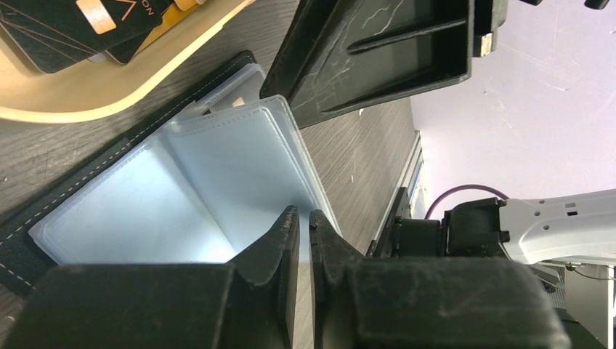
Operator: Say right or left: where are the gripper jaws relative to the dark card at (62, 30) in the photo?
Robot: right
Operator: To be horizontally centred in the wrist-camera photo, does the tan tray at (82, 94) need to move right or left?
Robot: right
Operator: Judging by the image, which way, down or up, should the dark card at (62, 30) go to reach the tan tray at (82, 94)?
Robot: down
